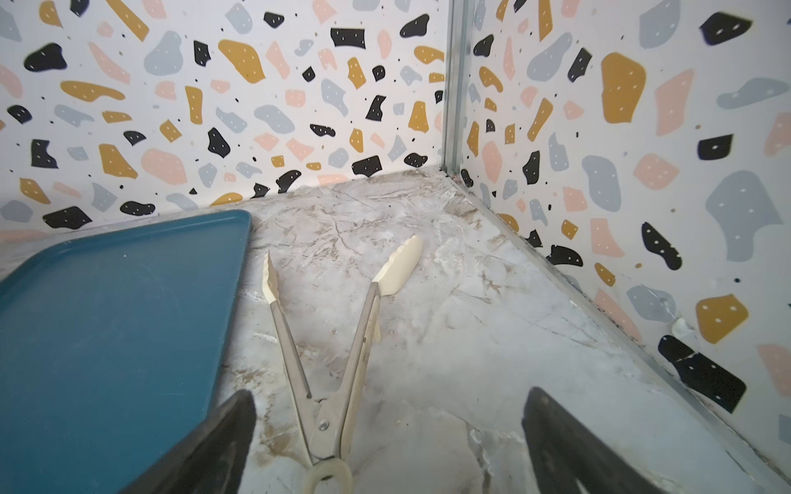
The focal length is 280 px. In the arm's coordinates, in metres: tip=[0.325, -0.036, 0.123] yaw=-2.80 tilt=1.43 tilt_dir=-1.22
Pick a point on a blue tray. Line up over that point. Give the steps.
Blue tray: pixel (116, 306)
Spot straight below the gripper: below the picture
Error right in the picture ≈ -0.283 m
Error up in the picture ≈ 0.153 m
Picture right, in the arm's axes = (cos(yaw), sin(yaw)) = (cos(-2.80), sin(-2.80)) = (-0.942, -0.335)
Picture up, in the arm's axes = (-sin(yaw), cos(yaw)) = (0.335, -0.942)
Move = error right × picture right + error up × picture up = -0.283 × (-0.942, -0.335) + 0.153 × (0.335, -0.942) = (0.318, -0.049) m
Target = tip + move = (0.325, -0.036) + (0.318, -0.049) = (0.643, -0.085) m
Distance to move = √(0.318² + (-0.049)²) = 0.322 m
Lined up already (within 0.02 m)? 0.322 ≥ 0.02, so no
